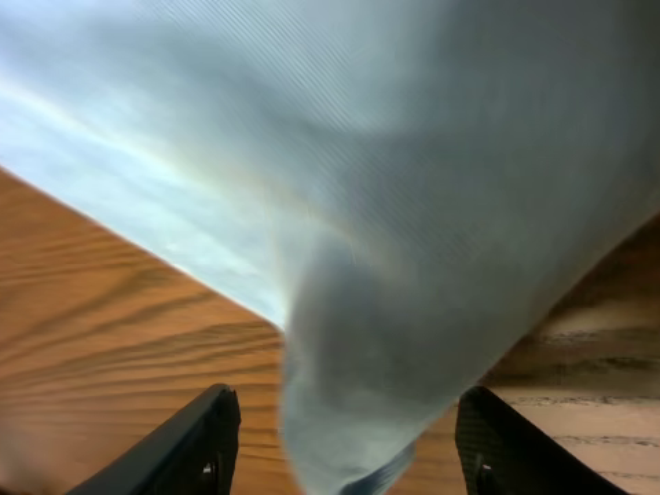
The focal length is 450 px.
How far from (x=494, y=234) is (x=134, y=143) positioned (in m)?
0.093

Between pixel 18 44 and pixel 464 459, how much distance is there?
0.148 m

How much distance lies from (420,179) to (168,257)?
0.263 ft

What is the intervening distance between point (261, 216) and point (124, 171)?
4.4 centimetres

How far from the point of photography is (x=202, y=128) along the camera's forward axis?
107 millimetres

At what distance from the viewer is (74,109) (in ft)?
0.398

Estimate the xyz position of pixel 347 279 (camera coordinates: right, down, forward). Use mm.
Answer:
(4, 8, 110)

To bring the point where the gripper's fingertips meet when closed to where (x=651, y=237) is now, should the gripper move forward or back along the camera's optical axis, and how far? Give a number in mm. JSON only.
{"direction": "back", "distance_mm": 21}

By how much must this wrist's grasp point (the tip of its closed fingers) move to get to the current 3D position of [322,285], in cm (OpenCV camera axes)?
(-0.5, -2.5, 1.9)

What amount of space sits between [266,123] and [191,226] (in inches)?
1.61

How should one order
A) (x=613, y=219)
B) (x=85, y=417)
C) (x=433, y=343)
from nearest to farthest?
(x=613, y=219)
(x=433, y=343)
(x=85, y=417)

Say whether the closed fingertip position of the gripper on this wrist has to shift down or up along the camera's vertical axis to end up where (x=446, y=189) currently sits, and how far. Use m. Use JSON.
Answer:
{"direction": "up", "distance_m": 0.046}

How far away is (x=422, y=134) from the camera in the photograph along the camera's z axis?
0.284 feet

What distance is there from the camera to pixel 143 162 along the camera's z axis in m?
0.121

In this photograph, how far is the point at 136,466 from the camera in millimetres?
61

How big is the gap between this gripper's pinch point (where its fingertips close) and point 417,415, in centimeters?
3.0

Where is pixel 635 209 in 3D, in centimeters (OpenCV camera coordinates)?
(5.3, -0.7, 7.5)

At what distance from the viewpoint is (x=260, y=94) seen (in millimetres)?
96

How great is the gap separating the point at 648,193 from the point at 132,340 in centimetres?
16.4

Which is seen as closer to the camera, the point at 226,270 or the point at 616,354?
the point at 616,354

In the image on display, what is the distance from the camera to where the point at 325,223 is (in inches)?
4.19

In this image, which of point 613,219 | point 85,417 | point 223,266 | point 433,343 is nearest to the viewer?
point 613,219

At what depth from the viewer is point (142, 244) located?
5.35 inches

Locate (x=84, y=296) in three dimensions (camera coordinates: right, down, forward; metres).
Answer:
(-0.091, 0.018, 0.169)

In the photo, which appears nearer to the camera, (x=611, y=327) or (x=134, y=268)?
(x=611, y=327)

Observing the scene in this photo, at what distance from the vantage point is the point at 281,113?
0.097m

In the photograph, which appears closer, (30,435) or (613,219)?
(613,219)
